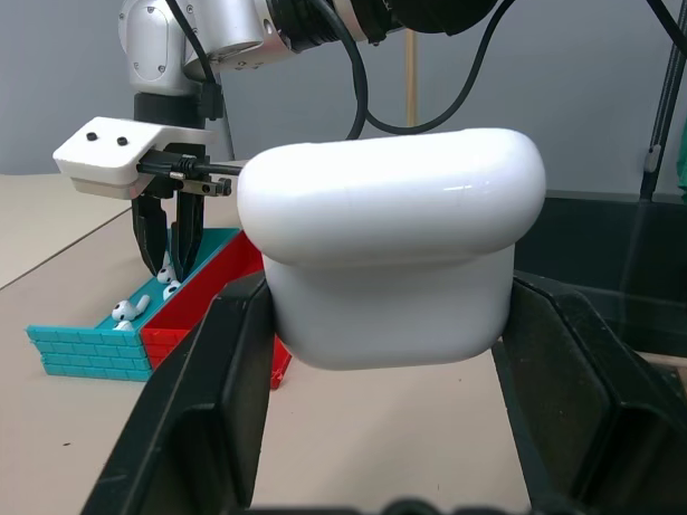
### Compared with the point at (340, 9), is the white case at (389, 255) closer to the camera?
Yes.

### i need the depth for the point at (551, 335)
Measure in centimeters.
7.3 centimeters.

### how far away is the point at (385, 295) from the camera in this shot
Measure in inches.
Maybe 3.3 inches.

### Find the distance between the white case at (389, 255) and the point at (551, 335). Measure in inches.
Approximately 1.2 inches.

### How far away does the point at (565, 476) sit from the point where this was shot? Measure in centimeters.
I'd say 6.7 centimeters.

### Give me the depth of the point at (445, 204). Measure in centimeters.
It's 6.8 centimeters away.

